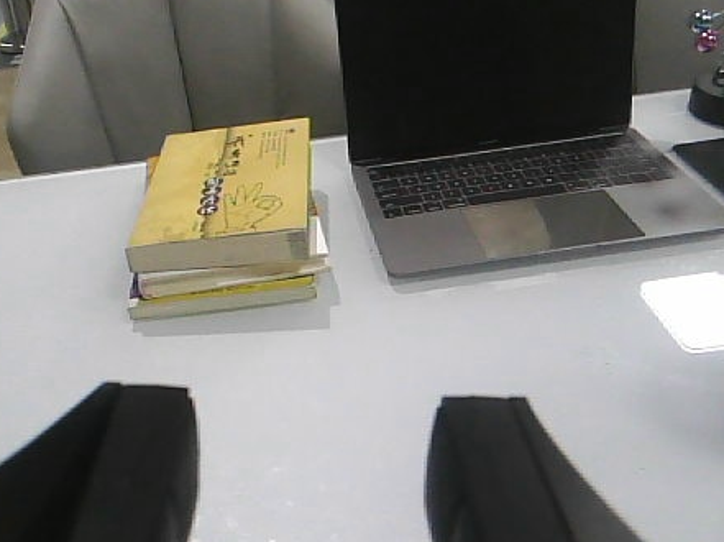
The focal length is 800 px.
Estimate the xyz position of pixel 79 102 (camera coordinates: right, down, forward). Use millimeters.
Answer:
(-377, -225, 1059)

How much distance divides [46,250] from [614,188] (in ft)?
1.756

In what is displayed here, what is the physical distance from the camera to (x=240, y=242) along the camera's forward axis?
24.73 inches

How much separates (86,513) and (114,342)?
0.573 metres

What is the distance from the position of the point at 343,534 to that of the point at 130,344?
0.822ft

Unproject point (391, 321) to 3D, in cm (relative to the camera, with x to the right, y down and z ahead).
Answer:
(2.3, 3.9, 63.3)

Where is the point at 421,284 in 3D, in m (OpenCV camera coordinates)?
(0.049, 0.011, 0.669)

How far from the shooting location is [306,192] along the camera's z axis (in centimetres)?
66.8

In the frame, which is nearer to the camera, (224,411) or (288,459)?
(288,459)

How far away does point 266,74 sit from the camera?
113.8cm

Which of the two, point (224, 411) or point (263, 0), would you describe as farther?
point (263, 0)

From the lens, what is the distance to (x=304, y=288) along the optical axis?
65.3 centimetres

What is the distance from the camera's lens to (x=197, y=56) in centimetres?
112.7

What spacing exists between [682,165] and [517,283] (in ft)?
0.866

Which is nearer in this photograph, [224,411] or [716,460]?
[716,460]

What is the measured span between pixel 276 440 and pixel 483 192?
1.140ft

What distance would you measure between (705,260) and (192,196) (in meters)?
0.428

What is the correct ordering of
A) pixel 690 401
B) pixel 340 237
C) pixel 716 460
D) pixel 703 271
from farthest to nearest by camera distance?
pixel 340 237 > pixel 703 271 > pixel 690 401 > pixel 716 460

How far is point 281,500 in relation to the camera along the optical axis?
493 mm

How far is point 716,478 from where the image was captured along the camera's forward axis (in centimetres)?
49.3

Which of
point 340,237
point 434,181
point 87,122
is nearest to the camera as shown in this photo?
point 340,237

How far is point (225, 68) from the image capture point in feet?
3.713

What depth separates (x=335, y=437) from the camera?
0.534m
